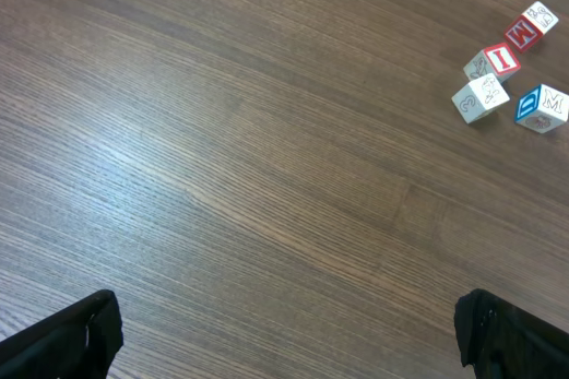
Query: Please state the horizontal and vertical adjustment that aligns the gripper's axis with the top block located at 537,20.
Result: right 9.7 in and up 2.5 in
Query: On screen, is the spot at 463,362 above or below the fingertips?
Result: below
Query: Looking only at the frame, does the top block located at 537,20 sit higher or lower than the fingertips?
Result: higher
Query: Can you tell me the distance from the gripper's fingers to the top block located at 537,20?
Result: 16.1 in
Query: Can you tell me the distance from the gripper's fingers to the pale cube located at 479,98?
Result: 11.7 in
